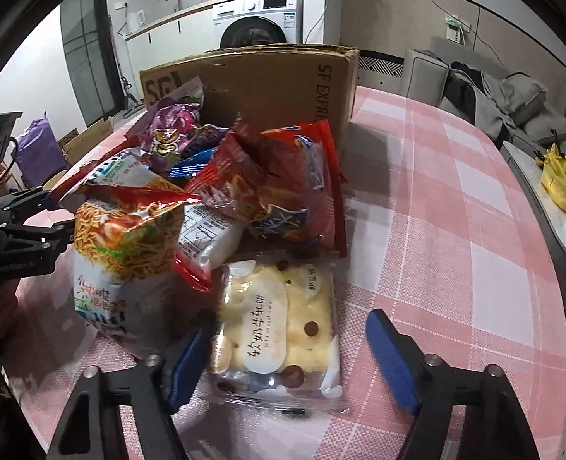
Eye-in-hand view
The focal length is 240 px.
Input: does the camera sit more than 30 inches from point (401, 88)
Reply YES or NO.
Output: YES
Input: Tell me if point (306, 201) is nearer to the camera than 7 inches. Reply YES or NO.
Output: YES
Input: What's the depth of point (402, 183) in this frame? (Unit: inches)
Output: 8.6 inches
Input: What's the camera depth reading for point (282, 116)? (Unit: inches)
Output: 7.3 inches
